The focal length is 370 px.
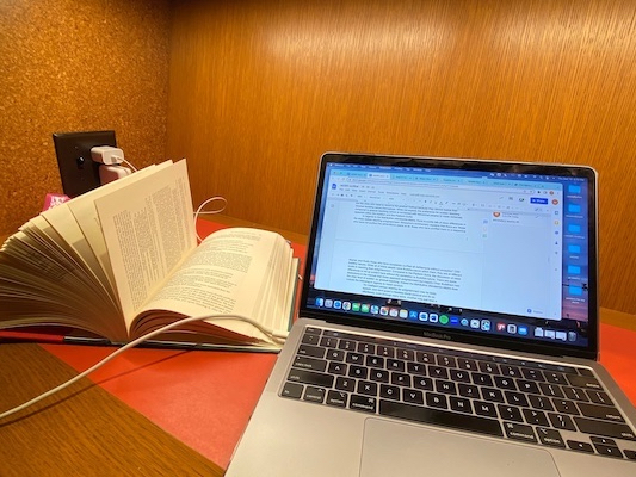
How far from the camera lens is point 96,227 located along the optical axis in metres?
0.42

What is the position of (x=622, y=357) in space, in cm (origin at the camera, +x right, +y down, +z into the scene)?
(43, 17, 53)

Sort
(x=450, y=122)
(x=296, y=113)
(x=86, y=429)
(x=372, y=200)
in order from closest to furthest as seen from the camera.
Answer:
(x=86, y=429), (x=372, y=200), (x=450, y=122), (x=296, y=113)

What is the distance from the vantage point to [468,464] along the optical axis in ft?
1.00

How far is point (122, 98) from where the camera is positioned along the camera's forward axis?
1024 mm

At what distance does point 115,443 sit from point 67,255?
0.20 m

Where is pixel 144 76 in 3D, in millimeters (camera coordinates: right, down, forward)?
(-510, -476, 1073)

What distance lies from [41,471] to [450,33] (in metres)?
0.91

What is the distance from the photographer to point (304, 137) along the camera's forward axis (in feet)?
3.09

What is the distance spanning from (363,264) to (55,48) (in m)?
0.88

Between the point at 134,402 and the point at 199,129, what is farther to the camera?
the point at 199,129

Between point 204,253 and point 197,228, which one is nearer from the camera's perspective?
point 204,253

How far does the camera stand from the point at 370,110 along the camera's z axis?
2.83ft

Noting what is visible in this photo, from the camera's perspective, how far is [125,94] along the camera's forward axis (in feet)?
3.38

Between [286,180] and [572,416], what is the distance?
0.78 meters

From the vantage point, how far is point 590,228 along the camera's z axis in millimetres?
459

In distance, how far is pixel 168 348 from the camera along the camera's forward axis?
1.46 ft

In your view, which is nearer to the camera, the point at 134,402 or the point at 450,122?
the point at 134,402

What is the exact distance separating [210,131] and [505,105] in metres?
0.78

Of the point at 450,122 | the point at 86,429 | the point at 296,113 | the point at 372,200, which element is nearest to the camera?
the point at 86,429

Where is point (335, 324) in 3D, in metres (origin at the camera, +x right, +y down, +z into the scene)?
(0.02, 0.11, 0.48)

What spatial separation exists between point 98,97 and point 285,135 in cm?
50

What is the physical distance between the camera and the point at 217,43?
103 cm
